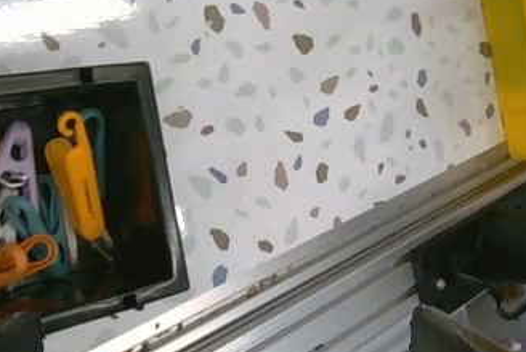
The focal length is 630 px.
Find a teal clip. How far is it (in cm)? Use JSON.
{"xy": [50, 201], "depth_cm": 35.4}
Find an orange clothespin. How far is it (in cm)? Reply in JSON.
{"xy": [71, 161], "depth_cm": 32.6}
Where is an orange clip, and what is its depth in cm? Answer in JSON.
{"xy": [7, 266], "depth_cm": 32.0}
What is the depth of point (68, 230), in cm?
35.5
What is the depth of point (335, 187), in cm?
49.0
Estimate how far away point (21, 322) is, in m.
0.14
